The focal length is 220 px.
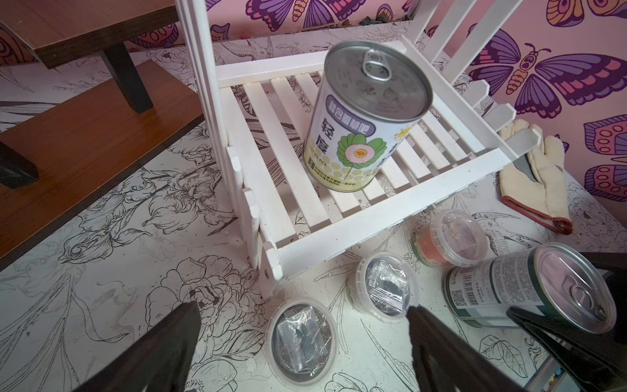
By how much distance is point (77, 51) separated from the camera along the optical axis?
0.187 metres

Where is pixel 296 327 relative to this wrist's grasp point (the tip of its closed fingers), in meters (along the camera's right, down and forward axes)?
(-0.007, 0.069, 0.113)

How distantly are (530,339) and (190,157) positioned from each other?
539mm

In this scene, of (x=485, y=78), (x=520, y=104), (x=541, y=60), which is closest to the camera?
(x=541, y=60)

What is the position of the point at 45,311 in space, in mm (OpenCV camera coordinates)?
(-268, 117, 227)

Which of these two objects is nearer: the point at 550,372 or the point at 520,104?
the point at 550,372

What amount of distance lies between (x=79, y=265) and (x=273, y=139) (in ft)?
0.857

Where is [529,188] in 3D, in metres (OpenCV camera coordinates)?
(0.426, -0.005, 0.413)

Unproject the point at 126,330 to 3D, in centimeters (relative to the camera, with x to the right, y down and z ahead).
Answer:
(-18.7, 13.7, 23.1)

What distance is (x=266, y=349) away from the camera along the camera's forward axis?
197mm

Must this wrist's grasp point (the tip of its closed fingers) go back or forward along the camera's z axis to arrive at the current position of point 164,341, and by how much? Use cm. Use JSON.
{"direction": "back", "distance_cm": 2.1}

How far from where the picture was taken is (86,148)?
29.7 cm

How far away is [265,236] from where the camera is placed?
15.0 centimetres

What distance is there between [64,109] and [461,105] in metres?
0.539

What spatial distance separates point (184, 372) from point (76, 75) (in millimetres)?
498

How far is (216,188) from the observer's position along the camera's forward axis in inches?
12.53

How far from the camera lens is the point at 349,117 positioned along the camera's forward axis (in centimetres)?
13.4

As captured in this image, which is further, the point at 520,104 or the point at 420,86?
the point at 520,104

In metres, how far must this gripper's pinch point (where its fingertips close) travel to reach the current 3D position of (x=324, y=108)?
0.116

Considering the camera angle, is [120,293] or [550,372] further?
[550,372]

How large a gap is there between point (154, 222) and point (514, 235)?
56.0 cm

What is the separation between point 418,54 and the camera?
11.54 inches

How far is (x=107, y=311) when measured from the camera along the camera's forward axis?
23.5 centimetres

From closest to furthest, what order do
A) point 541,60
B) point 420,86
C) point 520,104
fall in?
point 420,86
point 541,60
point 520,104

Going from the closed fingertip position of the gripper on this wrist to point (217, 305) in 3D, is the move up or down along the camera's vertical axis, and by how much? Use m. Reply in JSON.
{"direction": "down", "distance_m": 0.073}

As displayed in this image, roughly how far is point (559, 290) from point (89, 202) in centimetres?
52.0

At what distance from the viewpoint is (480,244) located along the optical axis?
0.280 meters
